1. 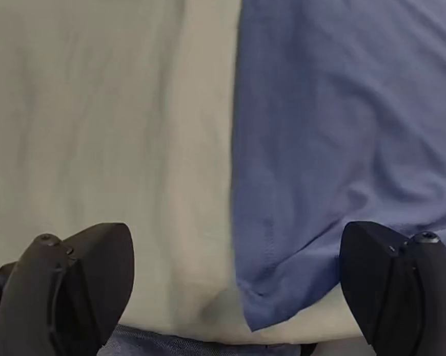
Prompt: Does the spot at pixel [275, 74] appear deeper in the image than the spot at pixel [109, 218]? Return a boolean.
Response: True

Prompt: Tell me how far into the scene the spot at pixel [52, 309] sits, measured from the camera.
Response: 0.059 m.

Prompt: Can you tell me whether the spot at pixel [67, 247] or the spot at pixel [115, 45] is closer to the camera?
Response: The spot at pixel [67, 247].

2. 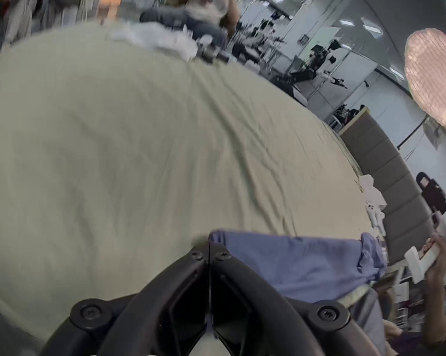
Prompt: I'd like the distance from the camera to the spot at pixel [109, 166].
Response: 0.176 m.

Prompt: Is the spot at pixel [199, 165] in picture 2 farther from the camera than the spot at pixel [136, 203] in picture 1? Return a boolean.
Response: True

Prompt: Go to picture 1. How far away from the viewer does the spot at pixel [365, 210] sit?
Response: 0.163 m.

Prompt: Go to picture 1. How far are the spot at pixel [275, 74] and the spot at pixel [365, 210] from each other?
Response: 0.106 m.

